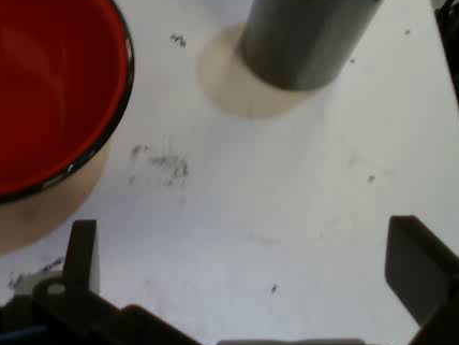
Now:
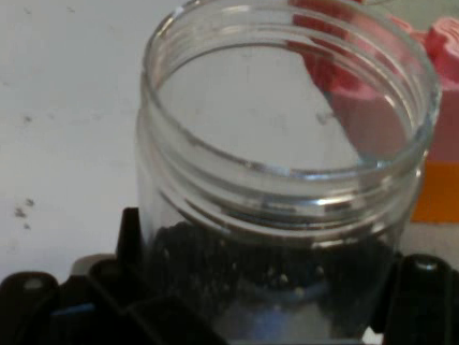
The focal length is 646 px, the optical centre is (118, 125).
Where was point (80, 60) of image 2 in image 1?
out of view
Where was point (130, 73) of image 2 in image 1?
out of view
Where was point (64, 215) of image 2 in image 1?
out of view
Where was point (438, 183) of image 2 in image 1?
out of view
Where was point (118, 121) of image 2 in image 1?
out of view
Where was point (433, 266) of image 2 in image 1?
on the gripper
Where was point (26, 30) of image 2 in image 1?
out of view
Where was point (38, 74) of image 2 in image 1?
out of view
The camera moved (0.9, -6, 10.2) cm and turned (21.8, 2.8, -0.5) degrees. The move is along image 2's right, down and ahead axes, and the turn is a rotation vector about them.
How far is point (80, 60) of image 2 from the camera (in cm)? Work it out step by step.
In image 1: out of view, so can't triangulate
Depth by eye ≈ 55.2 cm
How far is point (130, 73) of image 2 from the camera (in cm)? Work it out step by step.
In image 1: out of view, so can't triangulate
Depth by eye ≈ 54.3 cm
